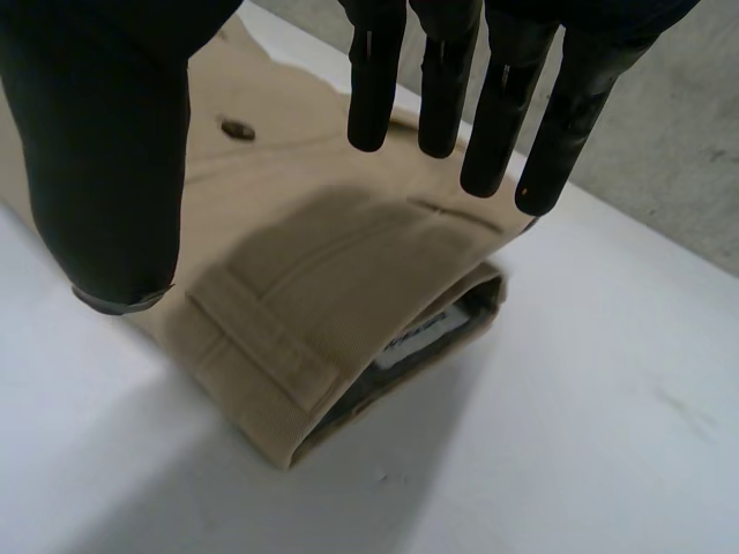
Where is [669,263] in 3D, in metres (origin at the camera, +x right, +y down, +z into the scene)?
(0.316, -0.010, 0.469)

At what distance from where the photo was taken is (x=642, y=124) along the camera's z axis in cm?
54.1

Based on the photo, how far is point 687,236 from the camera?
1.835 ft

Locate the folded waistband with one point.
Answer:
(301, 277)

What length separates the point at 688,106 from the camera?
51.4cm

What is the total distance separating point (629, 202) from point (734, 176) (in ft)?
0.352

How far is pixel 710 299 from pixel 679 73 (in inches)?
10.38

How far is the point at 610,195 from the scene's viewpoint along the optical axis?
0.585 meters

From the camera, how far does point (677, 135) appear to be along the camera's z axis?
528 mm

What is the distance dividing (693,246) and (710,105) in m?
0.165

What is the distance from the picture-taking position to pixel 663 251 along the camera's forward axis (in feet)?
1.633

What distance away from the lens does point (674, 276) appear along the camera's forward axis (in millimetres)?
441

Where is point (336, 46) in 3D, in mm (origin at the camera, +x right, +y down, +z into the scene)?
(-44, -347, 694)

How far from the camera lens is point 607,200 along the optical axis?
0.589 meters
